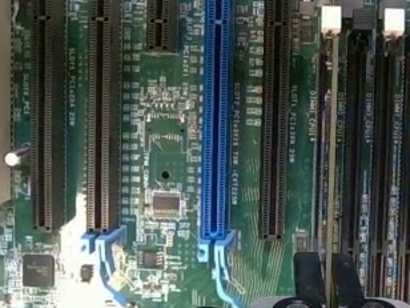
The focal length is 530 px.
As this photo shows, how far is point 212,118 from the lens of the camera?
184 millimetres

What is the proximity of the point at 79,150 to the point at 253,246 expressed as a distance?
0.239ft

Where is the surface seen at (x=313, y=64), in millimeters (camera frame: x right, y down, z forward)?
(39, -32, 182)

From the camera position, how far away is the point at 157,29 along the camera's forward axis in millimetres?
182

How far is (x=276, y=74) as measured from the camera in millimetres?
180

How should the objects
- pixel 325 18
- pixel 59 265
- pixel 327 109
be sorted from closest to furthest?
pixel 325 18, pixel 327 109, pixel 59 265

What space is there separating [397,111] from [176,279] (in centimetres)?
10.2

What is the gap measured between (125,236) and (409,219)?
0.104 metres

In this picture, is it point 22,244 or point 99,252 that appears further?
point 22,244

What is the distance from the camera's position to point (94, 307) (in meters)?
0.209

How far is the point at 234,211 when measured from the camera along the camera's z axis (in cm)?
19.5

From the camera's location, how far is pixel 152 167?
19.8 cm

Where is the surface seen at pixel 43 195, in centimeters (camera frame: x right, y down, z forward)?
(-5.6, 1.4, 19.8)

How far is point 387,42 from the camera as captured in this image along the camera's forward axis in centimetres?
16.7

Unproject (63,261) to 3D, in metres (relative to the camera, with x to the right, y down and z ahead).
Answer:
(-0.052, 0.040, 0.209)

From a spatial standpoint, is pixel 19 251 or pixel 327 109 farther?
pixel 19 251

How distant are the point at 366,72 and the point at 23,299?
0.501 feet

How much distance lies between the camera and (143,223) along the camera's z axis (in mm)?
202

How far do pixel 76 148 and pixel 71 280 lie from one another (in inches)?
1.96

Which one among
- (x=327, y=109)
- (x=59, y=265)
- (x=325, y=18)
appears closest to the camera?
(x=325, y=18)

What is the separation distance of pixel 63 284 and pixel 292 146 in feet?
0.329

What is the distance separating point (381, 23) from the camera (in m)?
0.173

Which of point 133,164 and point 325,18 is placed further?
point 133,164
